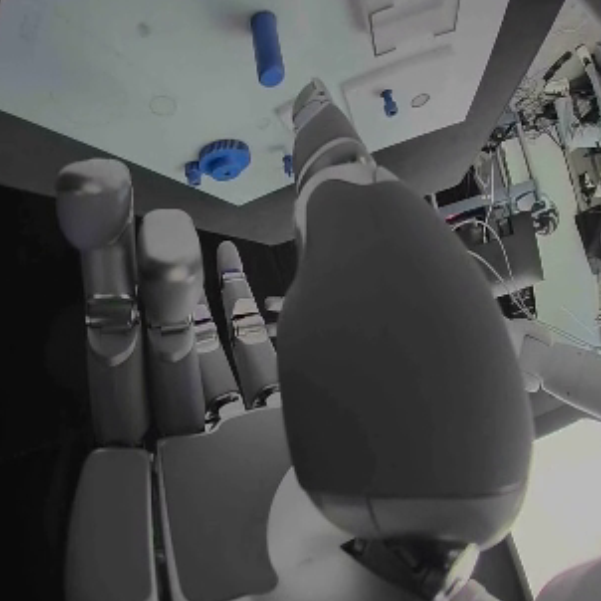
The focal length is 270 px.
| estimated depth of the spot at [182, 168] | 27.6 centimeters |
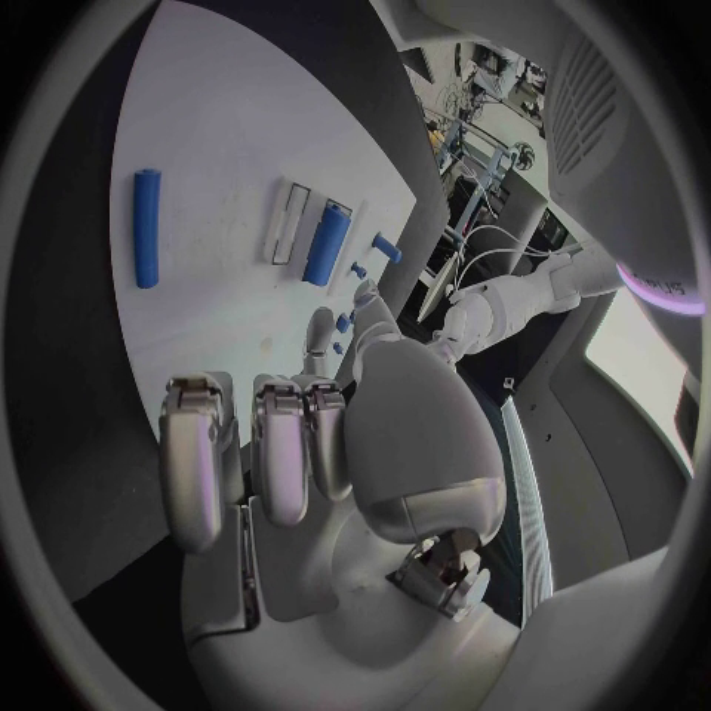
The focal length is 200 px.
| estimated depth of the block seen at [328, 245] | 16.4 centimeters |
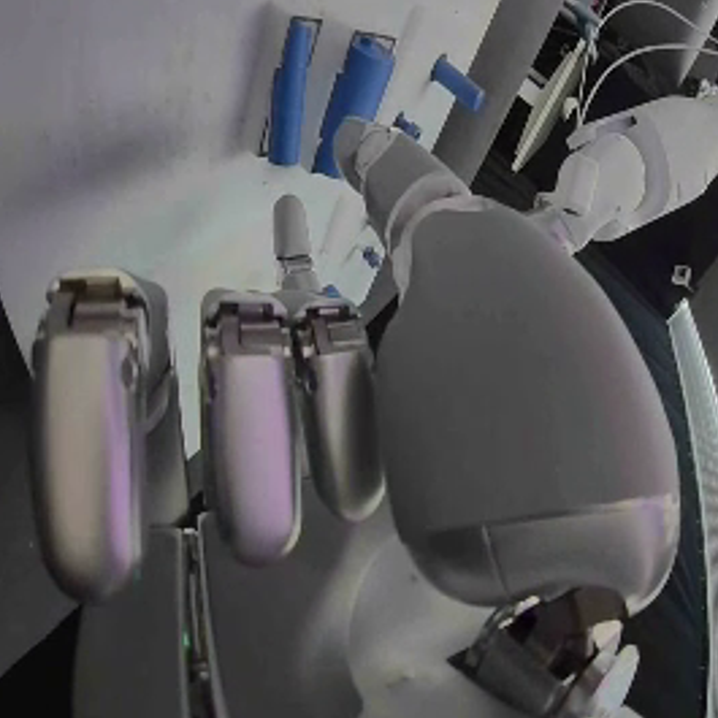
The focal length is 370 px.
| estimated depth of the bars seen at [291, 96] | 12.9 centimeters |
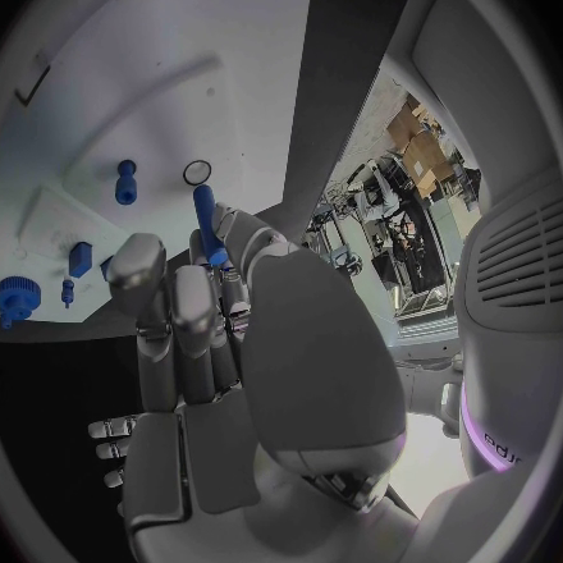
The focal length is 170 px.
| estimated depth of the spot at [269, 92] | 8.8 centimeters |
